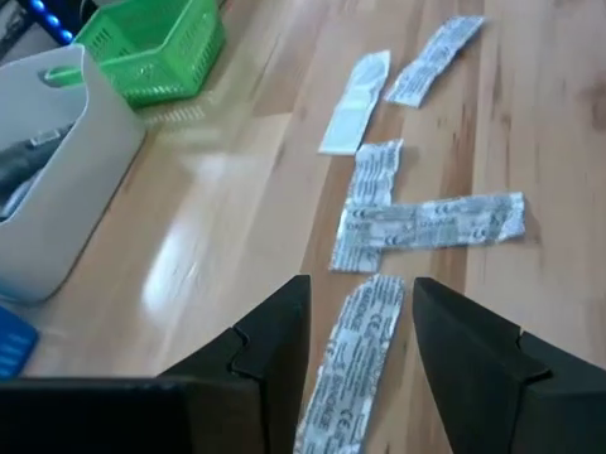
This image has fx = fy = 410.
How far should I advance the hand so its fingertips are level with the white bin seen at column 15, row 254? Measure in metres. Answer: Around 0.147 m.
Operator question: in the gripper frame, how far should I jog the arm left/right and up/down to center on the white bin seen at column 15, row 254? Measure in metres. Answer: 0.214 m left, then 0.050 m down.
